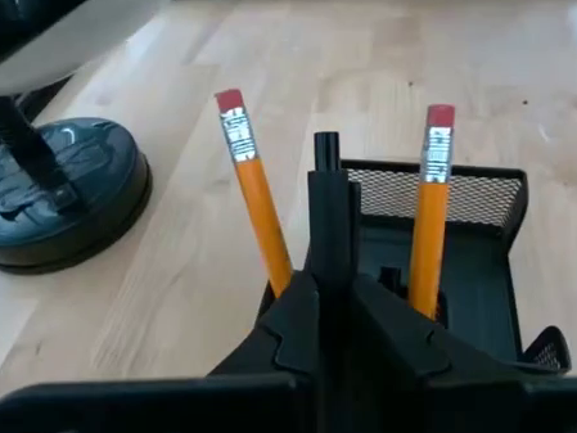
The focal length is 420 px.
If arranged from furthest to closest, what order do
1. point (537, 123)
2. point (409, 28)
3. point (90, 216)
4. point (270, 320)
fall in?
point (409, 28)
point (537, 123)
point (90, 216)
point (270, 320)

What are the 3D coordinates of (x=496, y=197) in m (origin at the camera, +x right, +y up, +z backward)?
(0.108, 0.010, -0.214)

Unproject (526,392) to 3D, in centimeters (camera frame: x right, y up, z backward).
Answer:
(2.0, -1.5, -3.5)

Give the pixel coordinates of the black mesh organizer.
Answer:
[483, 257]

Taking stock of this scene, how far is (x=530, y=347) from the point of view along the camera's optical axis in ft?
0.606

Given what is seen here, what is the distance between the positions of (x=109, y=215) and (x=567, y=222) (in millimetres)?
280

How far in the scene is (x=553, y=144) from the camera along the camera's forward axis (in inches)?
11.26

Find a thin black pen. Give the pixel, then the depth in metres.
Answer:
(327,150), 0.106 metres

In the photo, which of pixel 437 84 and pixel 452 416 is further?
pixel 437 84

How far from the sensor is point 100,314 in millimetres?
239

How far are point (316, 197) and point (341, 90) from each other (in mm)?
275

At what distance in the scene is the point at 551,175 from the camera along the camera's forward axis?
0.268 meters

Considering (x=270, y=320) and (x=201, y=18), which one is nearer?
(x=270, y=320)

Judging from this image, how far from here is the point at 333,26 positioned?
0.427 metres

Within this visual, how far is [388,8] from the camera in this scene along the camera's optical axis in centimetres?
44.1

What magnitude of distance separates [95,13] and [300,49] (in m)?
0.308

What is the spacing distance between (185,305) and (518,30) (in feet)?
1.272

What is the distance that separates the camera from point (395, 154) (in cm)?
29.8

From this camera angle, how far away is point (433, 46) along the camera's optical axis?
0.383 metres
